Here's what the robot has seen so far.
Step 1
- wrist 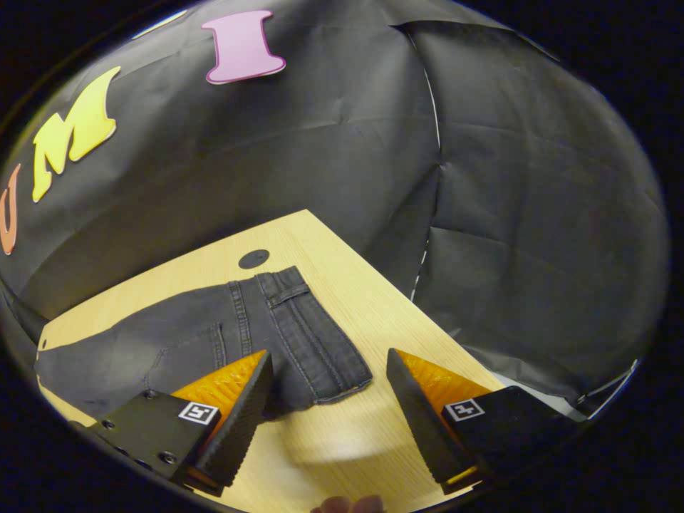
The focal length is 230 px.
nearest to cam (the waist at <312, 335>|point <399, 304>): the waist at <312, 335>
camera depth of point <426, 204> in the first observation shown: 0.599 m
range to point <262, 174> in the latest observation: 0.426 m
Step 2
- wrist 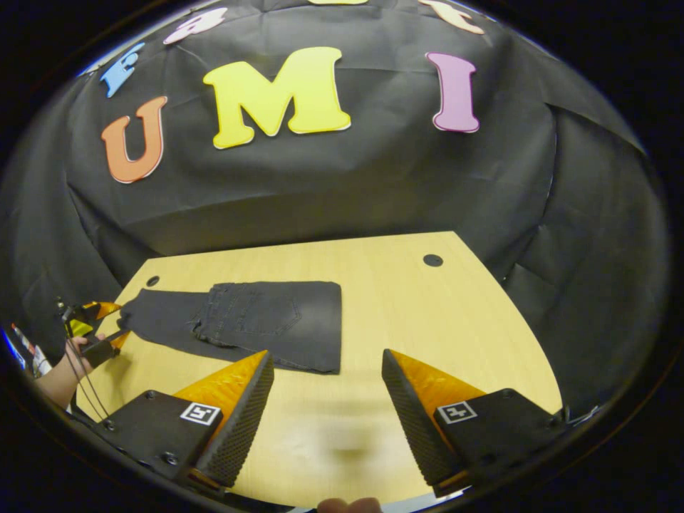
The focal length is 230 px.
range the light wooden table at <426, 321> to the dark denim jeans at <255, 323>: 0.335 m
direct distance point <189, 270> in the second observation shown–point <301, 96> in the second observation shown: 0.651 m
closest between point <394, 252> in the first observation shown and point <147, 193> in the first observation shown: point <147, 193> in the first observation shown
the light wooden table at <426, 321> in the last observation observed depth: 0.411 m
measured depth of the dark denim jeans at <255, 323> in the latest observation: 0.400 m
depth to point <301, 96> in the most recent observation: 0.406 m
